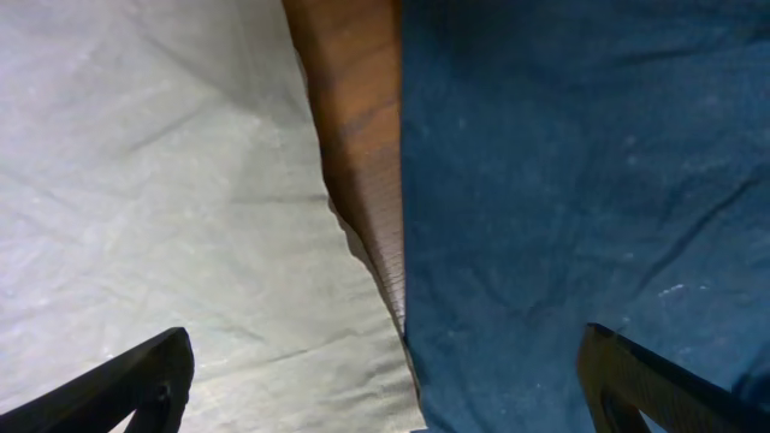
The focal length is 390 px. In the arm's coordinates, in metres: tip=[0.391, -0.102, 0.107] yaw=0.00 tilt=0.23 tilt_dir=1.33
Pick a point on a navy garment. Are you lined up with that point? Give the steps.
Navy garment: pixel (578, 181)
Spot straight below the gripper: (370, 235)
Error right in the image ~ 0.100 m
Error up in the image ~ 0.031 m
Image right, in the arm's axes = (cos(yaw), sin(yaw)) = (cos(0.00), sin(0.00)) = (1.000, 0.000)
Image up, in the arm's axes = (-sin(yaw), cos(yaw)) = (0.000, 1.000)
Move = error right * image right + error up * image up = 0.100 * (1.000, 0.000) + 0.031 * (0.000, 1.000) = (0.100, 0.031) m
Goal = tip + move = (0.391, -0.102) + (0.100, 0.031) = (0.491, -0.071) m
Length of the move = sqrt(0.100**2 + 0.031**2) = 0.105 m
Lined up (within 0.02 m)? 0.105 >= 0.02, so no
